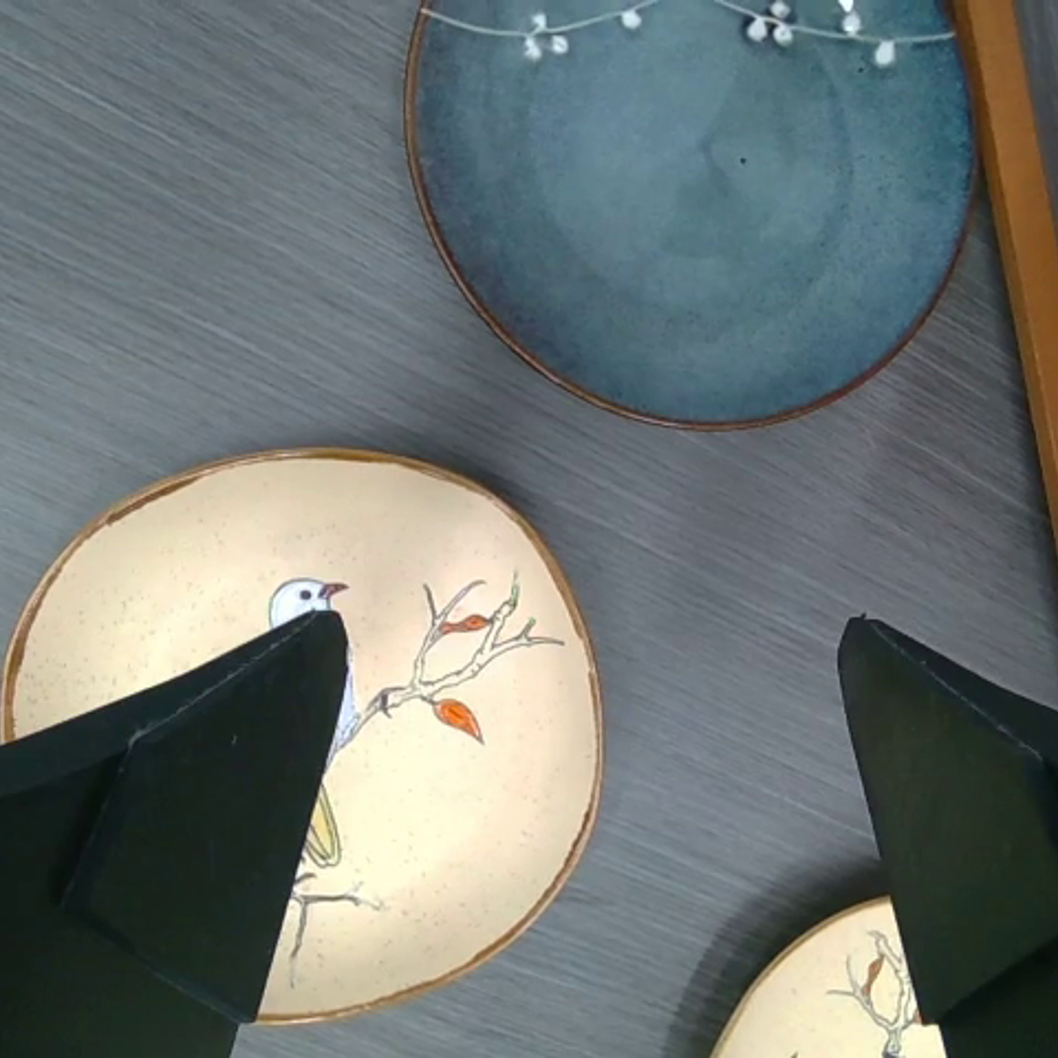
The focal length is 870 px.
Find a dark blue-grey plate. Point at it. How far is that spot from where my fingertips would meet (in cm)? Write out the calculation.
Where the fingertips would meet: at (586, 632), depth ≈ 14.9 cm
Dark blue-grey plate: at (699, 199), depth ≈ 32.4 cm
Ahead = object depth − fingertip depth = 32.4 − 14.9 = 17.5 cm
Right of the fingertips ≈ 3.9 cm
Down from the fingertips ≈ -14.2 cm
Total distance = √(ahead² + right² + down²) = √(17.5² + 3.9² + (-14.2)²) = 22.9 cm
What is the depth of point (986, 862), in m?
0.092
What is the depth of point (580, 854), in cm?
31.3
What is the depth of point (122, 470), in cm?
29.8
